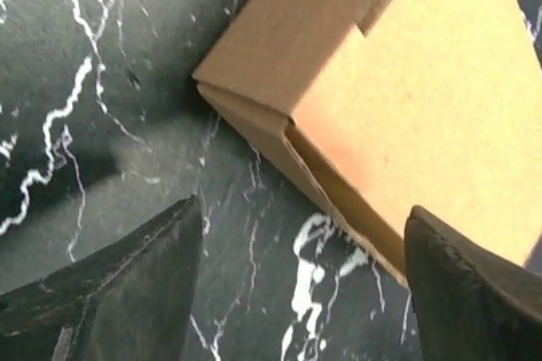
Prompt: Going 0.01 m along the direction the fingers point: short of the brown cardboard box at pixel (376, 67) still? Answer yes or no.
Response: yes

